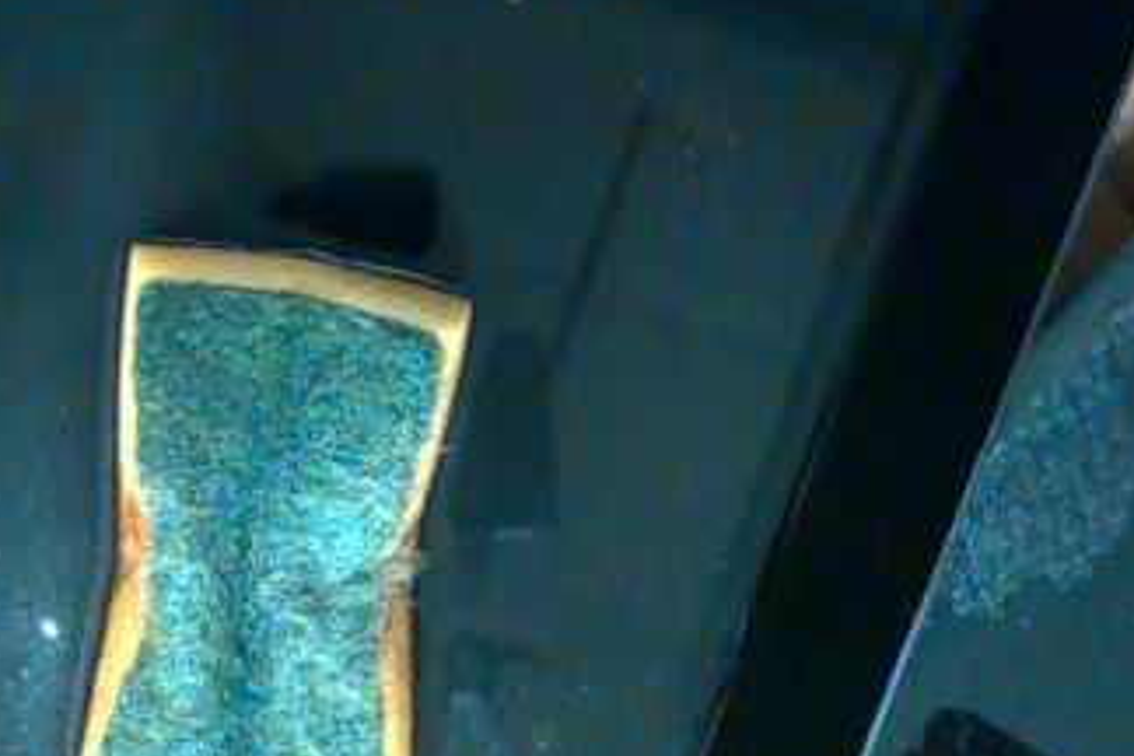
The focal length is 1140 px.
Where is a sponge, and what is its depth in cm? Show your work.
Location: (271, 547)
Edges: (116, 530), (419, 562)
Apparent size = √((419 − 116)² + (562 − 530)²) = 305 px
Actual size ≈ 4.7 cm
Distance = focal length × actual size ÷ apparent size = 1140 × 4.7 ÷ 305 = 17.6 cm
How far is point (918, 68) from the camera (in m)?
0.200
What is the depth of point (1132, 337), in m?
0.206
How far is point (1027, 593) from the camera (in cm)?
21.2
